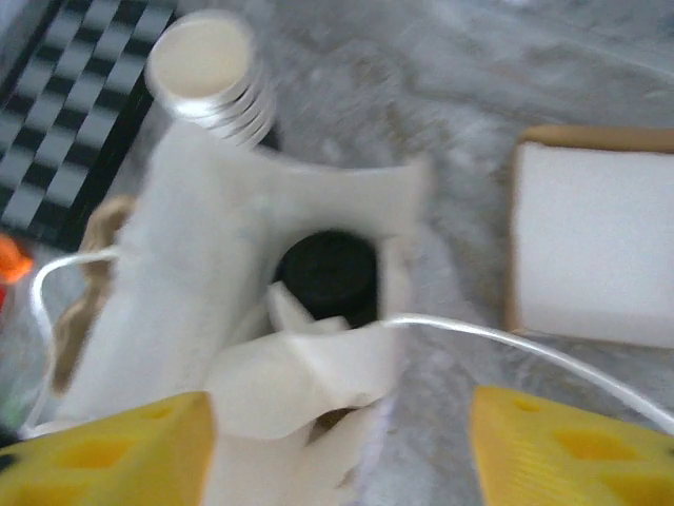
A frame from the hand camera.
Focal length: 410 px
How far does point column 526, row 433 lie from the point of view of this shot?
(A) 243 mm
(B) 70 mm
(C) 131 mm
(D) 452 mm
B
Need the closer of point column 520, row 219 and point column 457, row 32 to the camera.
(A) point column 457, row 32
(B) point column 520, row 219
B
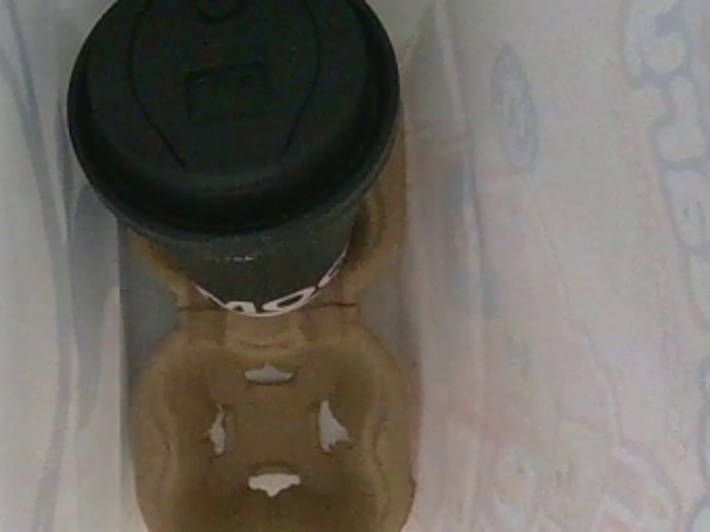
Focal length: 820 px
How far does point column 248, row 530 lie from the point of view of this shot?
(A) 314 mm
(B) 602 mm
A
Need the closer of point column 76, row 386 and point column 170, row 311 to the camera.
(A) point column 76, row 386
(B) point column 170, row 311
A
